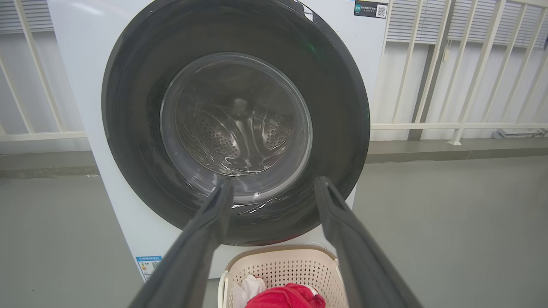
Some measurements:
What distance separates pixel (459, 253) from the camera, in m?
0.731 m
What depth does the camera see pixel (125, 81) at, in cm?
34.9 cm
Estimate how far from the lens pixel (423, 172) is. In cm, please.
132.4 cm
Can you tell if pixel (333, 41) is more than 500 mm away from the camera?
Nope
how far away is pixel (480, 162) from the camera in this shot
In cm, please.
147.6 cm
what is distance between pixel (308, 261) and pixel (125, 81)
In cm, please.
59.7 cm
